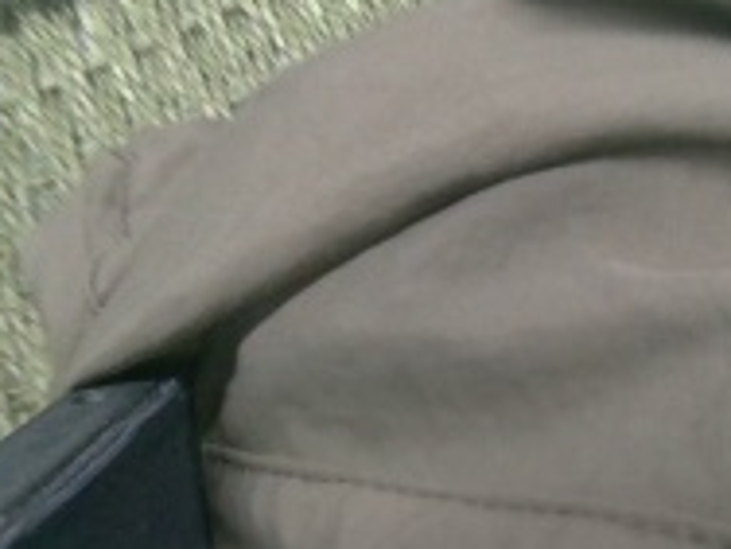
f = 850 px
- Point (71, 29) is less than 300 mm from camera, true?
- yes
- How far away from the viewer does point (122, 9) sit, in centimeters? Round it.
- ~24 cm
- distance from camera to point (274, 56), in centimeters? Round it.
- ~23 cm
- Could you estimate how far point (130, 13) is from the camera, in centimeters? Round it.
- ~24 cm
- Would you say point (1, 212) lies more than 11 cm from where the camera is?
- yes
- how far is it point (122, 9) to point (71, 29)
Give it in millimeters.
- ~14 mm
